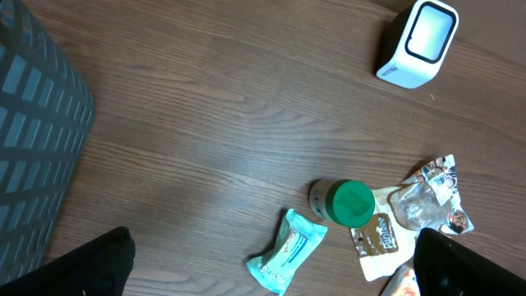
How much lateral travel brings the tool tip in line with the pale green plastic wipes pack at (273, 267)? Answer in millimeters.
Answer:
Close to 13 millimeters right.
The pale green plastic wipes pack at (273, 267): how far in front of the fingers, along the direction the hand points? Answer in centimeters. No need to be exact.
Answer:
Something like 20 centimeters.
